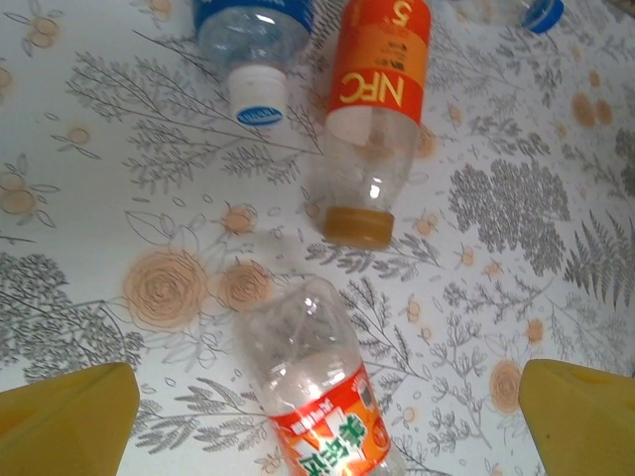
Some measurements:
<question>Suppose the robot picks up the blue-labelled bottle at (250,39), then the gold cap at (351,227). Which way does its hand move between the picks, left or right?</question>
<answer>Right</answer>
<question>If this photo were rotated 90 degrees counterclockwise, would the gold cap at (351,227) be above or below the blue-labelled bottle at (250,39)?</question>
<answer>Above</answer>
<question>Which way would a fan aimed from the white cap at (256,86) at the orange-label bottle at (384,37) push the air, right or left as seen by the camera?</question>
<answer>Right</answer>
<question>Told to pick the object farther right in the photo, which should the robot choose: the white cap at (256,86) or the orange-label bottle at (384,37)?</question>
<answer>The orange-label bottle</answer>
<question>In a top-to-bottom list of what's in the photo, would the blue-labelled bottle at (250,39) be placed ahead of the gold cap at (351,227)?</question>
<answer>Yes</answer>
